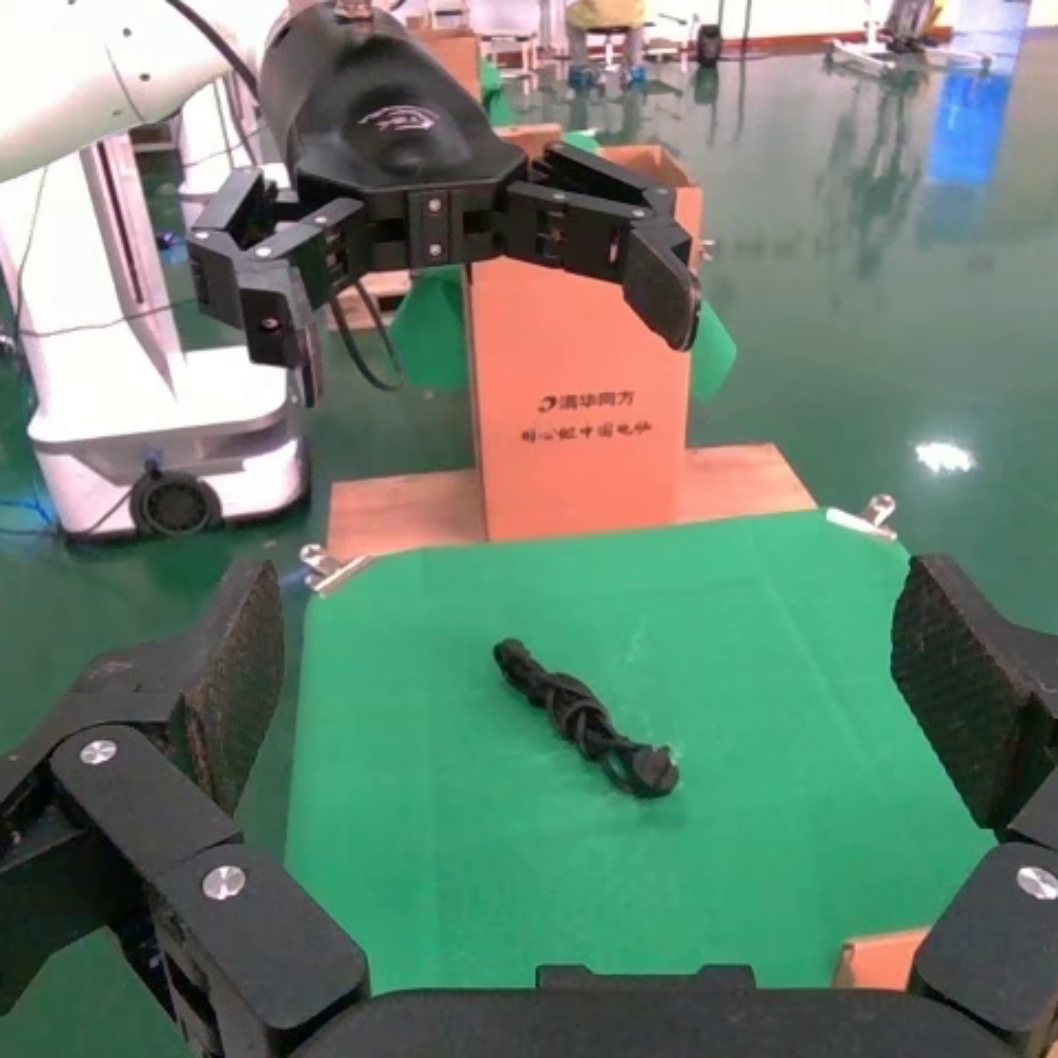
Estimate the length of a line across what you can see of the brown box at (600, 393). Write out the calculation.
True span ≈ 21.0 cm
Edges: (475, 401), (687, 388)
Span in the image = √((687 − 475)² + (401 − 388)²) = 212 px
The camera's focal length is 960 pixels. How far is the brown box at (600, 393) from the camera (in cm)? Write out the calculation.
Depth = focal length × true span / span in the image = 960 × 21.0 / 212 = 95.1 cm
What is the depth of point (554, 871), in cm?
65.0
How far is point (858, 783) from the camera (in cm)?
70.4
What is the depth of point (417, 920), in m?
0.62
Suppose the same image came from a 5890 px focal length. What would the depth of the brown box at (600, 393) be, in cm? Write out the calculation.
Depth = focal length × true span / span in the image = 5890 × 21.0 / 212 = 583.4 cm
